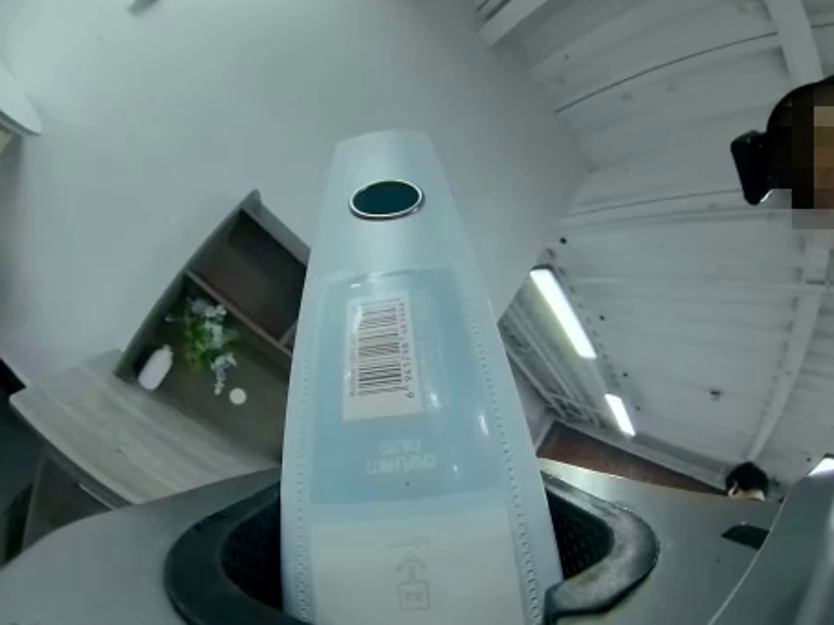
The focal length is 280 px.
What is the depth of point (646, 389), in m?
2.796
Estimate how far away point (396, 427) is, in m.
0.075
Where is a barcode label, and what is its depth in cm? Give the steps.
Location: (378, 358)
Edge pixels: (344, 361), (413, 353)
Apparent size = √((413 - 344)² + (361 - 353)²) = 69 px
Physical size ≈ 2.3 cm
Depth = focal length × physical size / apparent size = 280 × 2.3 / 69 = 9.3 cm
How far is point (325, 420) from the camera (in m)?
0.079
